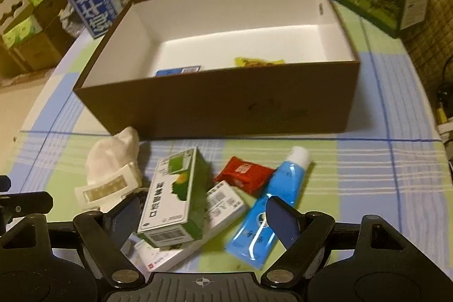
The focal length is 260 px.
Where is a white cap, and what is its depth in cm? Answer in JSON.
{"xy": [300, 156], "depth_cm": 28.0}
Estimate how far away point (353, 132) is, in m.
0.302
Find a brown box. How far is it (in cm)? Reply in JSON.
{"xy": [268, 16], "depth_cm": 43.7}
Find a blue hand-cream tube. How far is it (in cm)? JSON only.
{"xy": [252, 242], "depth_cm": 26.0}
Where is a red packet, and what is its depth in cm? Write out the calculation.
Location: (241, 174)
Opposite edges: (239, 188), (249, 162)
Size in pixels = √((249 - 239)² + (188 - 162)²) = 28 px
Real size ≈ 3.2 cm
Distance = focal length · real size / size in pixels = 260 · 3.2 / 28 = 29.7 cm
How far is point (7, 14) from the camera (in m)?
1.118
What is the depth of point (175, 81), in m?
0.273
